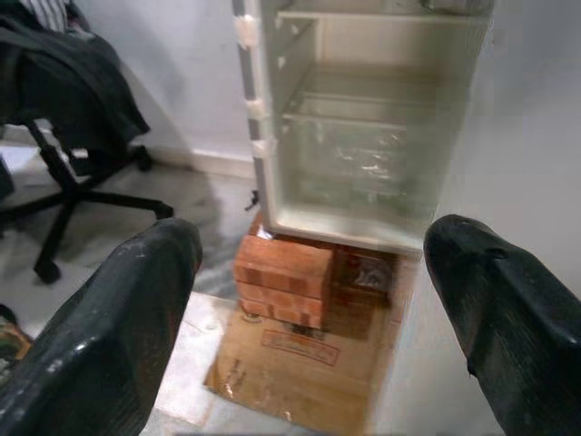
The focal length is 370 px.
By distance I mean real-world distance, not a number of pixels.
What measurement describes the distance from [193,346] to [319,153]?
543 millimetres

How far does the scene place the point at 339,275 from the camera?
944mm

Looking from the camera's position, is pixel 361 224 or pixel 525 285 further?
pixel 361 224

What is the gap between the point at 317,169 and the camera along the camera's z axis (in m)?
0.802

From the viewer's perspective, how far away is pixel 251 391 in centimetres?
80.4

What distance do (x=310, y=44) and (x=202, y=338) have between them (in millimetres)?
732

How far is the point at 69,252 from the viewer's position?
1118mm

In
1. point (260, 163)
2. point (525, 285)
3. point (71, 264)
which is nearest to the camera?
point (525, 285)

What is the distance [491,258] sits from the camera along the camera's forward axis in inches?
2.86

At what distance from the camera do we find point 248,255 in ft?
2.709

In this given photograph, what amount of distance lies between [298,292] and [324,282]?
0.062 metres

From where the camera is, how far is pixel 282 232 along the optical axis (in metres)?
0.821

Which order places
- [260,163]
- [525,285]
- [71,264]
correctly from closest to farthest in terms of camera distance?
[525,285] < [260,163] < [71,264]

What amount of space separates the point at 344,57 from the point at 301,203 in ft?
1.183

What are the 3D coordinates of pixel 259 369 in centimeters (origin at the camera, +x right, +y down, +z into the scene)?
(-7.7, 34.0, 83.8)

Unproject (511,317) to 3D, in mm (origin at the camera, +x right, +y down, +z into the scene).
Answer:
(39, 17, 66)

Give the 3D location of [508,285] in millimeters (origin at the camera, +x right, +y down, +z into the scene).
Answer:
(39, 12, 67)

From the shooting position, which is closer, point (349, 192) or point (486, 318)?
point (486, 318)

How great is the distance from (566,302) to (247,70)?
22.23 inches

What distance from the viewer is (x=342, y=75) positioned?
0.875 metres

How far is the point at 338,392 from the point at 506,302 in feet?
2.681

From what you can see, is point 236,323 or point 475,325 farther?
point 236,323

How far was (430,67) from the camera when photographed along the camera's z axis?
2.724ft
